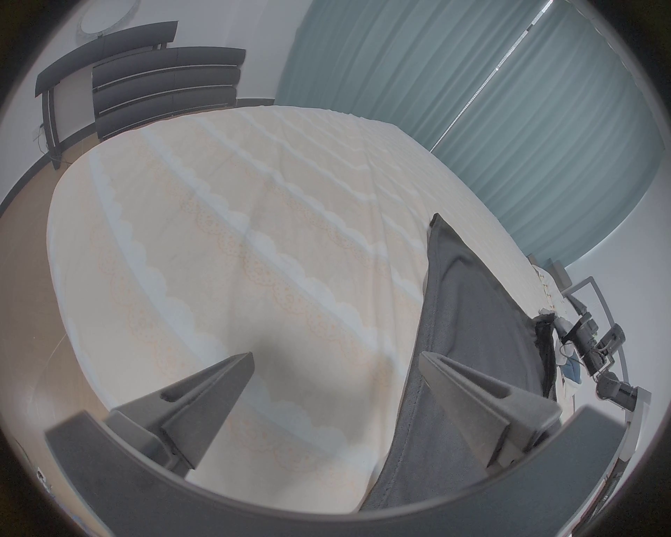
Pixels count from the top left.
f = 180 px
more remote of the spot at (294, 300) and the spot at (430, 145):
the spot at (430, 145)
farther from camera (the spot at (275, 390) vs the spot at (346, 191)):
the spot at (346, 191)
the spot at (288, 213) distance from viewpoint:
6.3 in
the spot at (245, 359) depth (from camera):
3.2 in
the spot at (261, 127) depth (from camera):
9.2 in
